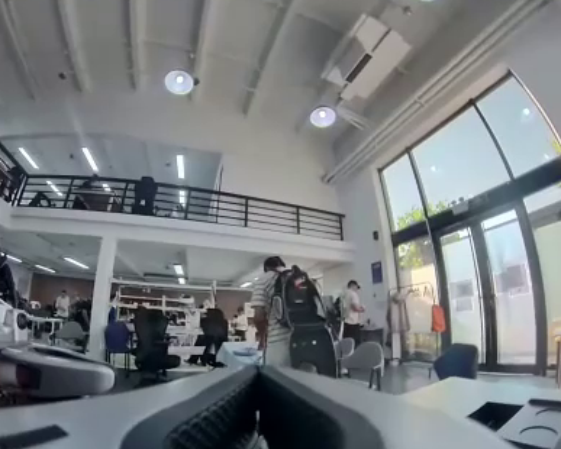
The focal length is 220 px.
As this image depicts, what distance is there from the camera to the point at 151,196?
4200 mm

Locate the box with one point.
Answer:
[539, 426]

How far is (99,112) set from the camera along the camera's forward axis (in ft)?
15.27

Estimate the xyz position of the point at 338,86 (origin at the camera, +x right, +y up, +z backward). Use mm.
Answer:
(1341, 3185, -4669)

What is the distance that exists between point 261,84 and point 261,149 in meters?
1.64

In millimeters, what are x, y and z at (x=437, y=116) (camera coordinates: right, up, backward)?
(3080, 2204, -3744)

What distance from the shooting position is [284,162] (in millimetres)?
5920

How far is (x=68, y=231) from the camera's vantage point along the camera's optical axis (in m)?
3.07

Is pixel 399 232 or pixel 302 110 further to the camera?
pixel 302 110

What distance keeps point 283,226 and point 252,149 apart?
2288 millimetres

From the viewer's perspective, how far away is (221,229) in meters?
4.00

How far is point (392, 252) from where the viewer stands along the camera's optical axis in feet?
14.59

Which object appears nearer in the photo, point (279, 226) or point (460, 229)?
point (460, 229)

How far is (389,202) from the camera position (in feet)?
16.06

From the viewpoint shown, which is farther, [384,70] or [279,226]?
[279,226]

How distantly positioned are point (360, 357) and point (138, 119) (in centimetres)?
693.4

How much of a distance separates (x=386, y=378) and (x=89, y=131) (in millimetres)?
8698

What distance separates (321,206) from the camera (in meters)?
5.82
